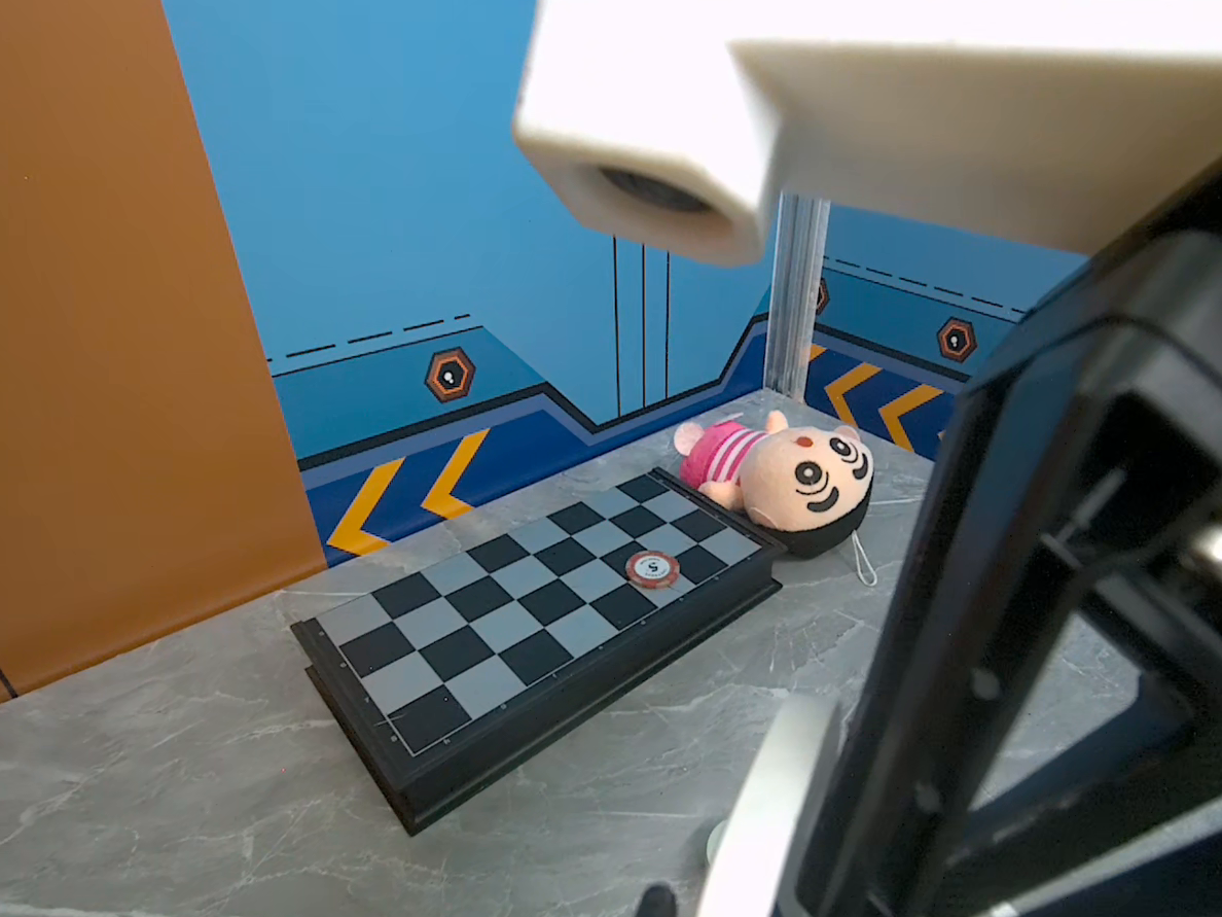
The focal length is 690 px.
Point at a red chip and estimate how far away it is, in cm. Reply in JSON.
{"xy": [653, 568], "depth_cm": 51.8}
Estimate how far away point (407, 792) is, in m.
0.374
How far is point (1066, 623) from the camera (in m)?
0.069
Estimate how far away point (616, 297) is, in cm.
70.7
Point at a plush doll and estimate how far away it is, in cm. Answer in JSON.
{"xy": [783, 473], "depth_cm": 56.6}
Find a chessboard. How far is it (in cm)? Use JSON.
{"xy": [475, 658], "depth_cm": 43.7}
